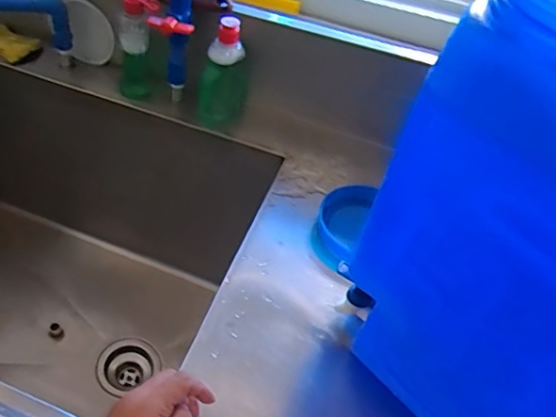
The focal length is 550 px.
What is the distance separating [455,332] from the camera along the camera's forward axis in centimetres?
44.5

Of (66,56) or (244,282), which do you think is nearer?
(244,282)

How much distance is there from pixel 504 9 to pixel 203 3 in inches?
19.48

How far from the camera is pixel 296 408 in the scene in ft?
1.993

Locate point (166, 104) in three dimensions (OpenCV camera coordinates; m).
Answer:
(-0.178, -0.165, 0.862)

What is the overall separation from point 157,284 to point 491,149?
799 mm

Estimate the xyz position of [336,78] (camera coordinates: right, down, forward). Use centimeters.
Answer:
(7.9, -18.2, 80.5)

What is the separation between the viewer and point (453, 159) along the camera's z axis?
1.305 ft

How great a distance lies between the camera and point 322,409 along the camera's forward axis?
611 mm

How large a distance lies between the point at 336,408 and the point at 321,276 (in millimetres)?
155

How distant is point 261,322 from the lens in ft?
2.061

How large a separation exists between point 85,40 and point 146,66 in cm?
12.7

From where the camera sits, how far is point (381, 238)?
48.3cm

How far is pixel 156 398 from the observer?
0.461m

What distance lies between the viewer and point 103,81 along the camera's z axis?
92.1 centimetres

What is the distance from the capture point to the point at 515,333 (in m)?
0.406

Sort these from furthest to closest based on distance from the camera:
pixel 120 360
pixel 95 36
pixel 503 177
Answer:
pixel 120 360 > pixel 95 36 > pixel 503 177

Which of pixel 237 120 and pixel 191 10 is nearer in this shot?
pixel 191 10

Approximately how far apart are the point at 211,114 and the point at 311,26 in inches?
7.33

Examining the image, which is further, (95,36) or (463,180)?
(95,36)

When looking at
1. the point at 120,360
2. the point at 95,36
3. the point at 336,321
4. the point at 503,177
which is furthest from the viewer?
the point at 120,360

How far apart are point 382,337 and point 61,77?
64.7cm

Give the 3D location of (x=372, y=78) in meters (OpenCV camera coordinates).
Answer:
(0.125, -0.176, 0.786)
